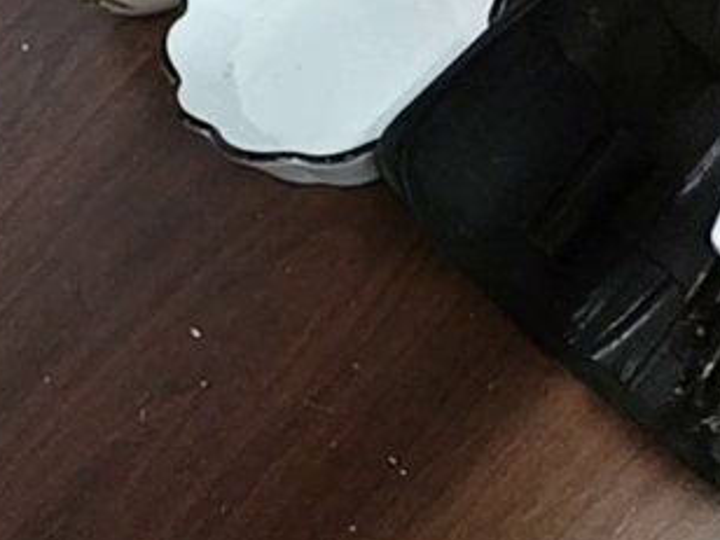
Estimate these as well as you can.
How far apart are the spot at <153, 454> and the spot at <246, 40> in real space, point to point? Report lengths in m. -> 0.180 m or so.
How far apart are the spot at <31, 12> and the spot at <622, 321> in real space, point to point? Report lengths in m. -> 0.347 m or so.
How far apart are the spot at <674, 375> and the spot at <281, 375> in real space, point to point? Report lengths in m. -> 0.144 m or so.
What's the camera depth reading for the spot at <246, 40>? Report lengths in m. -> About 0.337 m from the camera.
